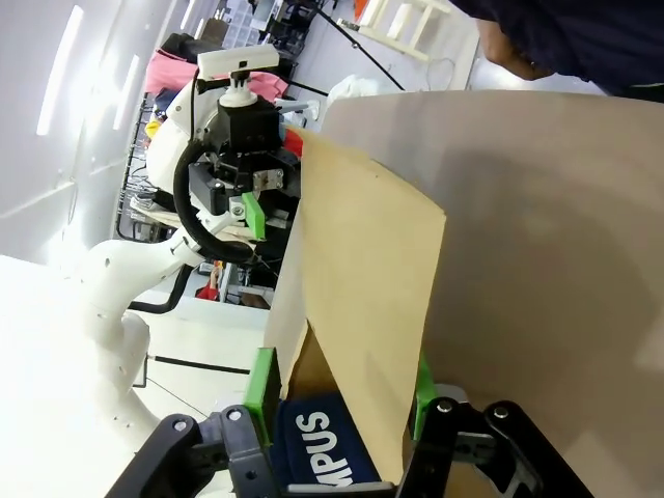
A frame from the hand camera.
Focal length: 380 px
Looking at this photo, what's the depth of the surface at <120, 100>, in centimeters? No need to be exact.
About 415 centimeters.
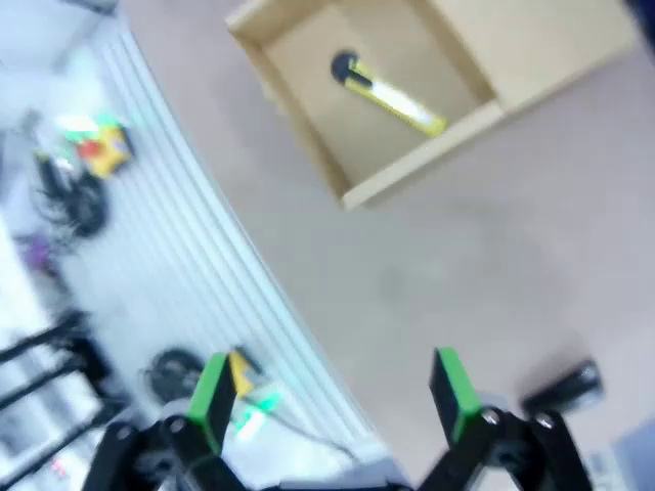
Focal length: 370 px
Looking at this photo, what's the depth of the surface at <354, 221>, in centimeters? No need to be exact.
About 44 centimeters.
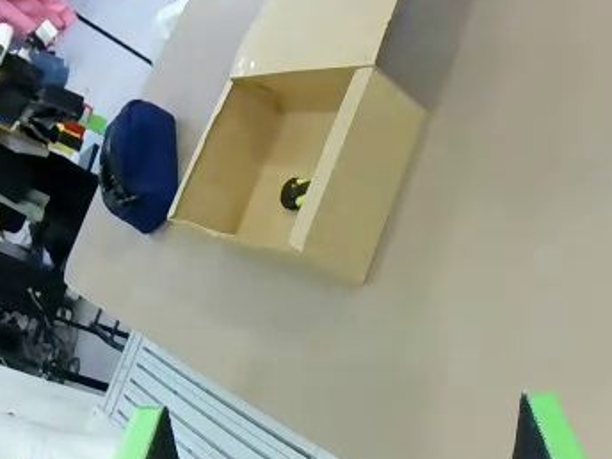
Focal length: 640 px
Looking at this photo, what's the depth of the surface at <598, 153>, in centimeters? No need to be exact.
About 46 centimeters.
